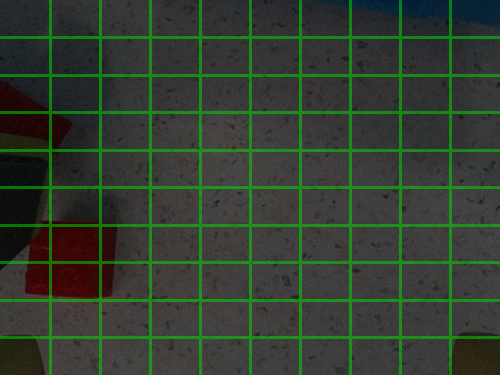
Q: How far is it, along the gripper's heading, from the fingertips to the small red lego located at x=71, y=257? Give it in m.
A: 0.116
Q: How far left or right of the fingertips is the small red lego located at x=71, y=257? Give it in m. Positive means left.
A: +0.071
